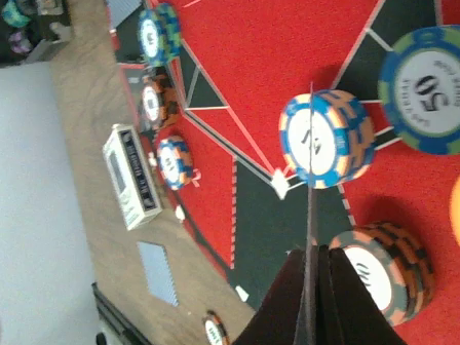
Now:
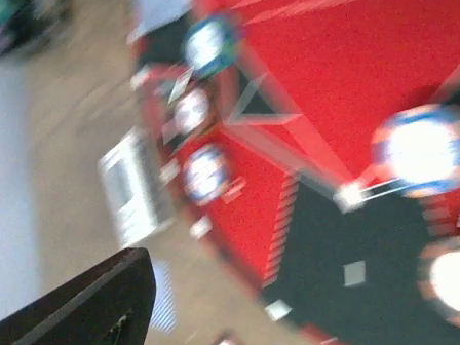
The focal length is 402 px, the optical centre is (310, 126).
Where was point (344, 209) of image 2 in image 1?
[280, 195]
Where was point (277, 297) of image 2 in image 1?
[241, 279]
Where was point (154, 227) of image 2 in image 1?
[145, 212]
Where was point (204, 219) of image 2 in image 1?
[182, 204]
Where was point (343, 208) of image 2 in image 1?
[279, 194]
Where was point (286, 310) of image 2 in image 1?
[249, 292]
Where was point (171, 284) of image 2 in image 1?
[170, 264]
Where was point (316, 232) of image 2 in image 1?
[260, 218]
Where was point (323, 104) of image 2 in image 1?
[249, 89]
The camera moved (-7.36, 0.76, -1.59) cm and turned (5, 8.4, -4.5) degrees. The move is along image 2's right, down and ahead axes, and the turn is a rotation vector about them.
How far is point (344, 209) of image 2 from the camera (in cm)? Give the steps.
In image 1: (280, 195)
Lens distortion: small
Corrected for the turn = (280, 195) rotated by (-5, -8.4, 4.5) degrees = (211, 229)
Parallax in x = 211 - 344 = -133 px
Pixels from centre = 211 - 310 = -99 px
Depth = (focal length · move right - pixels from centre · move ahead) / parallax = (402 · (-7.36) - (-99) · (-1.59)) / (-133) = (-2958.72 - 157.41) / (-133) = -3116.13 / (-133) = 23.4 cm
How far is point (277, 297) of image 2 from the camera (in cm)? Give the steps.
In image 1: (241, 279)
Lens distortion: small
Corrected for the turn = (241, 279) rotated by (-5, -8.4, 4.5) degrees = (160, 319)
Parallax in x = 160 - 277 = -117 px
Pixels from centre = 160 - 310 = -150 px
Depth = (focal length · move right - pixels from centre · move ahead) / parallax = (402 · (-7.36) - (-150) · (-1.59)) / (-117) = (-2958.72 - 238.5) / (-117) = -3197.22 / (-117) = 27.3 cm
